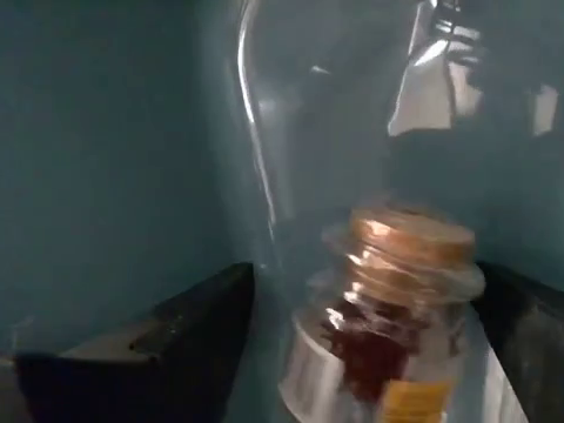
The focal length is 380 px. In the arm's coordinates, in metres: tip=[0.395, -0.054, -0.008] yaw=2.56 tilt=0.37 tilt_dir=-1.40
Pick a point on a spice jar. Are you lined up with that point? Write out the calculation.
Spice jar: at (371, 371)
Where the gripper would land: (371, 281)
Offset right in the picture: about 0.005 m
Offset up in the picture: about -0.013 m
Picture right, in the arm's axes = (cos(yaw), sin(yaw)) = (cos(2.56), sin(2.56)) = (-0.836, 0.549)
Picture up, in the arm's axes = (-sin(yaw), cos(yaw)) = (-0.549, -0.836)
Move = offset right * picture right + offset up * picture up = 0.005 * (-0.836, 0.549) + (-0.013) * (-0.549, -0.836) = (0.003, 0.014) m
New position = tip + move = (0.395, -0.054) + (0.003, 0.014) = (0.398, -0.040) m
Distance to move = sqrt(0.003^2 + 0.014^2) = 0.014 m
Lined up (within 0.02 m)? 0.014 < 0.02, so yes
